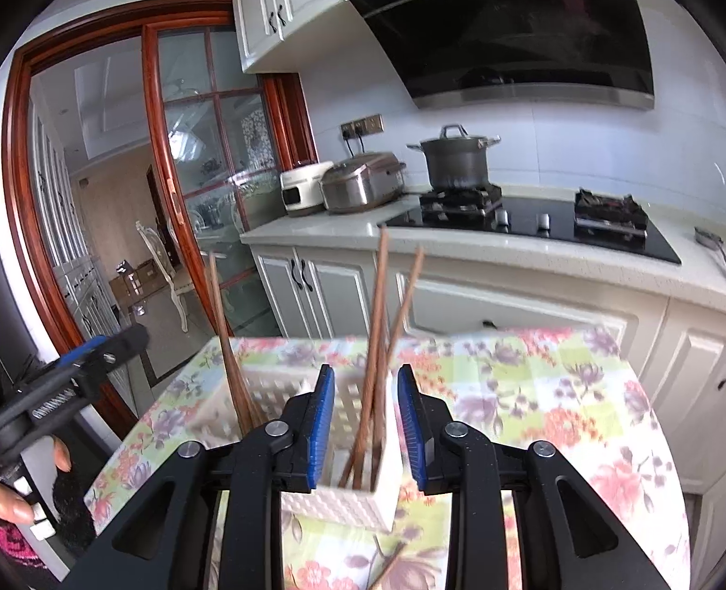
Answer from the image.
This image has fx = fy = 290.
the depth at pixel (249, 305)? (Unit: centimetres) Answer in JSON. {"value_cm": 157.1}
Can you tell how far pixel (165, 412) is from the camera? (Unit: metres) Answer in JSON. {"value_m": 0.405}
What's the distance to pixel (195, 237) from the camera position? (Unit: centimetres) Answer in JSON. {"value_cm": 120.8}
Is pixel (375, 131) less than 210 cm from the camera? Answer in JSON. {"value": true}
